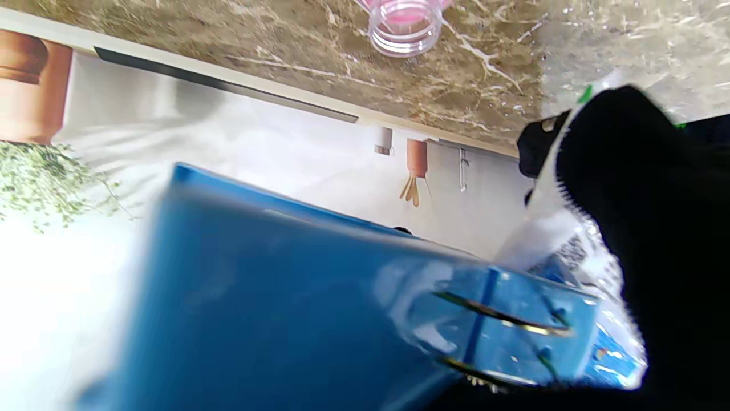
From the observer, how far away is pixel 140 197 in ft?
1.681

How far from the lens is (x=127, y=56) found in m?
0.484

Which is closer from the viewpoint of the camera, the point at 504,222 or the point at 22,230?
the point at 22,230

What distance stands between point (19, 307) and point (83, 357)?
11.1 centimetres

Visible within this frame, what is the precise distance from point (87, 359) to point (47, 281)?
12.9cm

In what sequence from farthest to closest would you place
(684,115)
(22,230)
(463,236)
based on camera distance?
(463,236) → (684,115) → (22,230)

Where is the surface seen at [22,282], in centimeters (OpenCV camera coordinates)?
(-47.0, 11.1, 43.2)

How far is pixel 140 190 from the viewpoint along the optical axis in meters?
0.514

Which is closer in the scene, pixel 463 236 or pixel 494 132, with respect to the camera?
pixel 494 132

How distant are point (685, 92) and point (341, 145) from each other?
2.005 ft

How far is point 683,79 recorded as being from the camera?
1.501ft

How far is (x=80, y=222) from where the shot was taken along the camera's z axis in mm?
471

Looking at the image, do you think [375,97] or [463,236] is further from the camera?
[463,236]

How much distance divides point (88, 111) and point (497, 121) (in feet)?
2.426

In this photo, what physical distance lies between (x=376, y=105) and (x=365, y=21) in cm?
23.9

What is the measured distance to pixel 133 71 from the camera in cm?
51.5

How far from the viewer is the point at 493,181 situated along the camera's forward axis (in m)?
0.983

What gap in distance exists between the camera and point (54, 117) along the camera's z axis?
46.0cm

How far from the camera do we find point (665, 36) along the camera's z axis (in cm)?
36.8

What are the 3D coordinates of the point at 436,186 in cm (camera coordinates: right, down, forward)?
(22.5, -4.7, 85.6)

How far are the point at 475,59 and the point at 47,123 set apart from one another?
637 mm

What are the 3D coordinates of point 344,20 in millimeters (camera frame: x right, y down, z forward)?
(-12, -227, 383)

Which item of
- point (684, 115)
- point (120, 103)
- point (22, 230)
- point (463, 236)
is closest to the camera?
point (22, 230)
